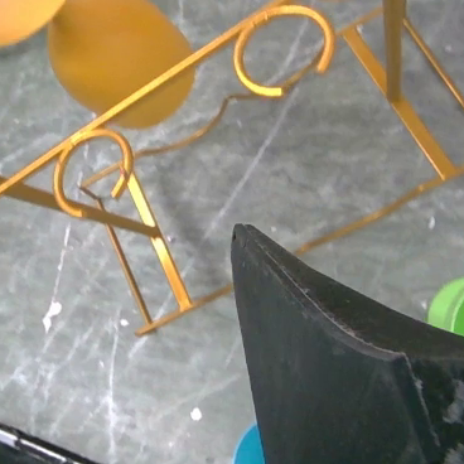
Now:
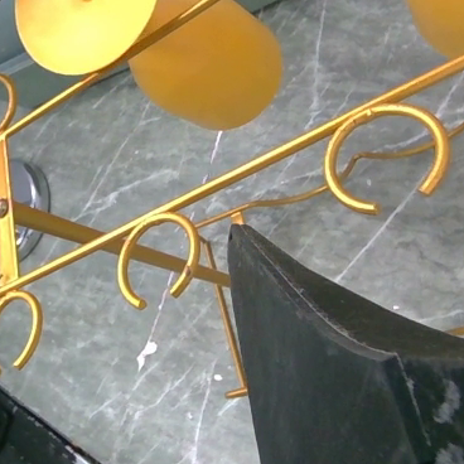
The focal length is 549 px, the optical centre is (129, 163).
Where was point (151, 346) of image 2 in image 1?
[56, 306]
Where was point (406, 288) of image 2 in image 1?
[280, 210]
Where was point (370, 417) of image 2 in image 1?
on the gripper
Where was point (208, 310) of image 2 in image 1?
[107, 262]
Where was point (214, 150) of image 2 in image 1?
hidden
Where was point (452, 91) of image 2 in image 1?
[299, 35]
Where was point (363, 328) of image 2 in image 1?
on the gripper
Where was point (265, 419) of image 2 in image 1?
on the gripper
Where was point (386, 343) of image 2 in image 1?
on the gripper
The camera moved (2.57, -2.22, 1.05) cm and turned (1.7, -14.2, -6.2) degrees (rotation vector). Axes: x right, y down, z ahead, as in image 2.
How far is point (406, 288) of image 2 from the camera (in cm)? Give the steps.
Same point in image 1: (280, 210)
Lens distortion: small
With the camera's turn undone = (280, 210) rotated by (-1.7, 14.2, 6.2) degrees = (433, 258)
Parallax in y = 258 - 288 = -30 px
Pixels from centre = 258 - 163 = 95 px
Depth = (focal length · move down - pixels from centre · move ahead) / parallax = (549 · (-2.22) - 95 · 1.05) / (-30) = (-1218.78 - 99.75) / (-30) = -1318.53 / (-30) = 44.0 cm
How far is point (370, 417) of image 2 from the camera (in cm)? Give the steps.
Same point in image 1: it moves with the camera, so can't triangulate
Depth by eye ≈ 6.0 cm
